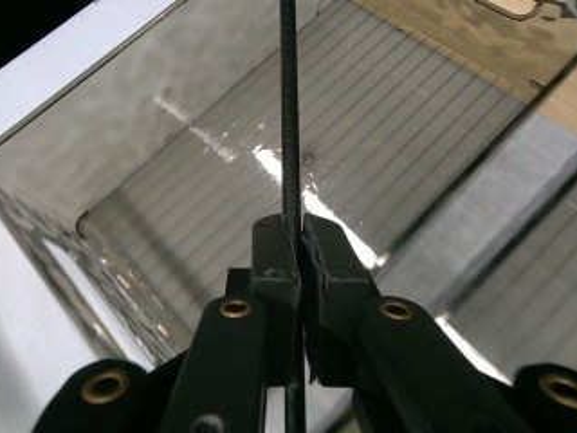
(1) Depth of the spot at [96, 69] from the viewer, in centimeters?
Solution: 17.8 cm
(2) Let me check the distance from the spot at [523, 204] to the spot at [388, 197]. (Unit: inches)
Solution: 2.7 in
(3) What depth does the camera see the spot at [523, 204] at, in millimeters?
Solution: 214 mm
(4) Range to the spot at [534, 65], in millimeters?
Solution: 231 mm
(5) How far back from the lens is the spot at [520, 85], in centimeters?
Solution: 23.9 cm
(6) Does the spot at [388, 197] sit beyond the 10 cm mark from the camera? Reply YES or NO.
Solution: YES
